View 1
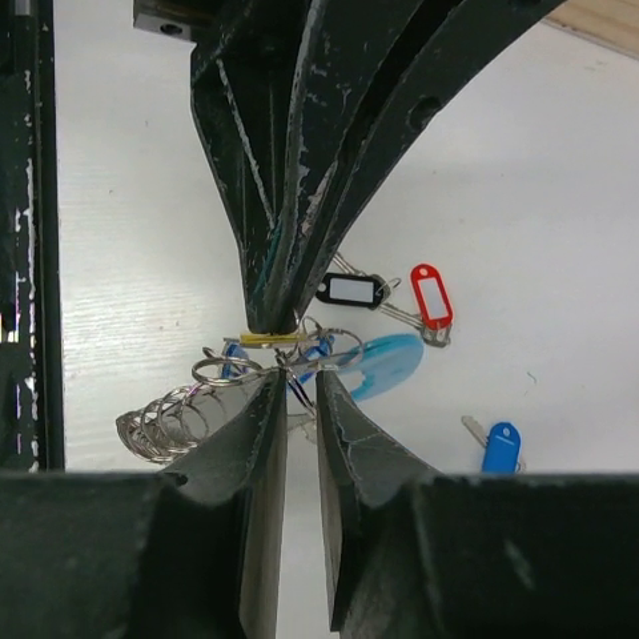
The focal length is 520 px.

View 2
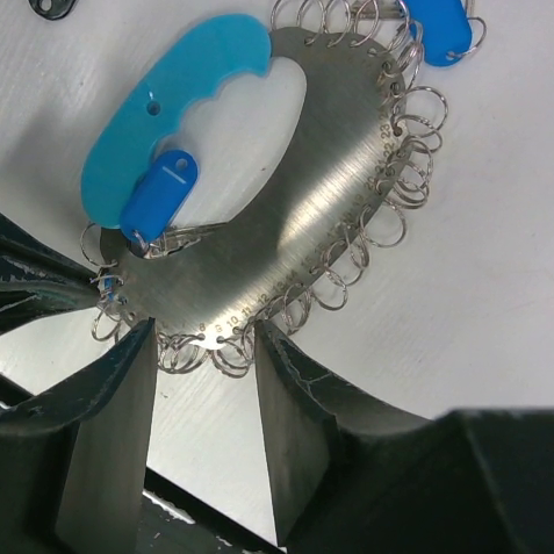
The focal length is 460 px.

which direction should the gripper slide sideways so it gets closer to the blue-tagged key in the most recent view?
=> Left
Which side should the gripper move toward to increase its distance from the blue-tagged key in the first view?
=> Left
